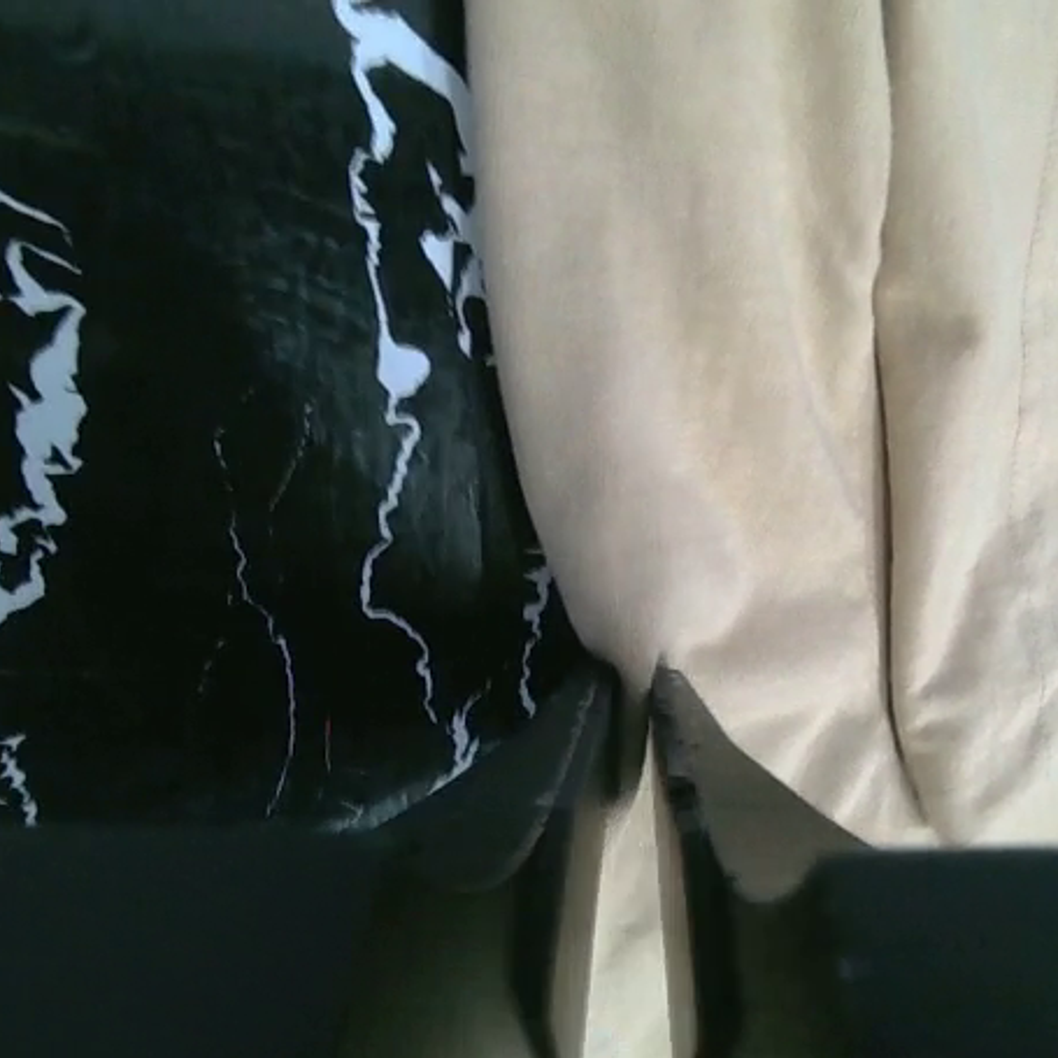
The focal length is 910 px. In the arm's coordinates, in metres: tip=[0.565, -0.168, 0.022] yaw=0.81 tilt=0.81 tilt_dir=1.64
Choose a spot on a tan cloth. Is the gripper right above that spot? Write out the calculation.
Tan cloth: pixel (901, 312)
Going straight down, the gripper lands at: (617, 681)
Offset right in the image: about 0.060 m
Offset up in the image: about 0.059 m
Image right, in the arm's axes = (cos(yaw), sin(yaw)) = (cos(0.81), sin(0.81)) = (0.689, 0.724)
Image up, in the arm's axes = (-sin(yaw), cos(yaw)) = (-0.724, 0.689)
Move = offset right * image right + offset up * image up = 0.060 * (0.689, 0.724) + 0.059 * (-0.724, 0.689) = (-0.001, 0.084) m
Goal = tip + move = (0.565, -0.168) + (-0.001, 0.084) = (0.564, -0.084) m
Length of the move = sqrt((-0.001)^2 + 0.084^2) = 0.084 m
Lined up (within 0.02 m)? 0.084 >= 0.02, so no
